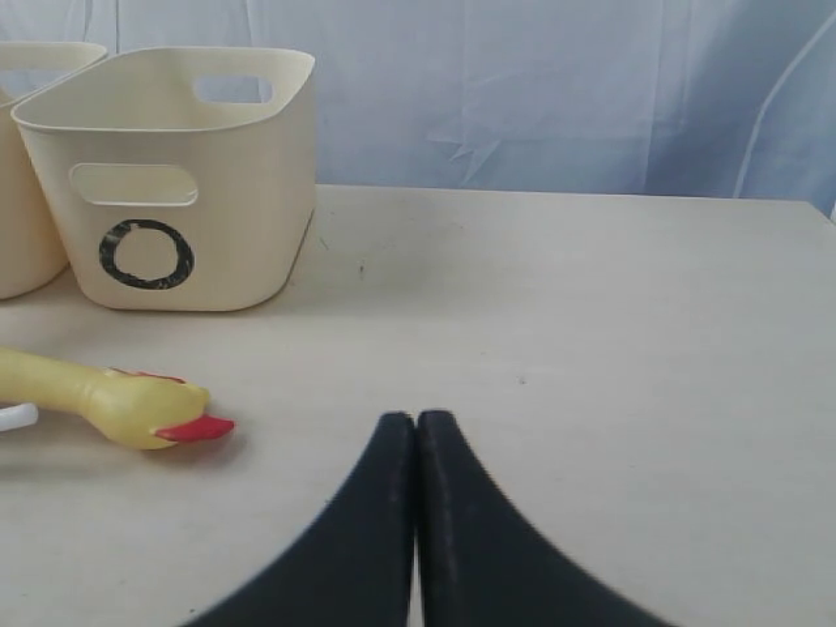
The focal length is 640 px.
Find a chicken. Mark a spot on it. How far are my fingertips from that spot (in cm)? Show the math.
Where the fingertips would meet: at (412, 456), depth ≈ 12.0 cm
Chicken: at (140, 410), depth ≈ 34.8 cm
Ahead = object depth - fingertip depth = 34.8 - 12.0 = 22.8 cm
Right of the fingertips ≈ -14.7 cm
Down from the fingertips ≈ 3.5 cm
Straight-line distance = sqrt(ahead^2 + right^2 + down^2) = sqrt(22.8^2 + (-14.7)^2 + 3.5^2) = 27.4 cm
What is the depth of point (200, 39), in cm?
74.7
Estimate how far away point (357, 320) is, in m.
0.481
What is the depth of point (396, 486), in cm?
8.8
